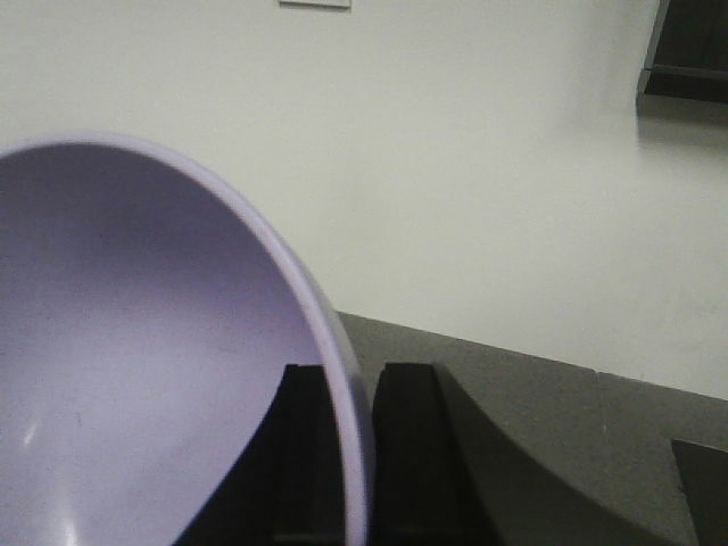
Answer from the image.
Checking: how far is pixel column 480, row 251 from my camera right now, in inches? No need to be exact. 26
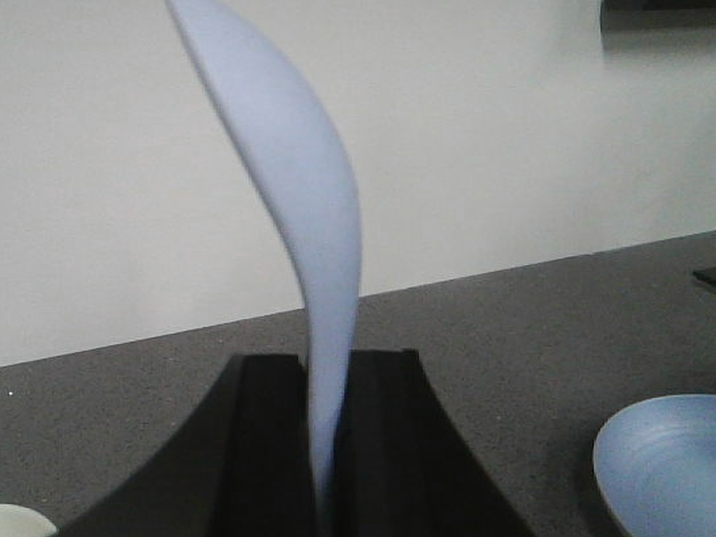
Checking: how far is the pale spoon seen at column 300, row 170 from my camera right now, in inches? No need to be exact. 4
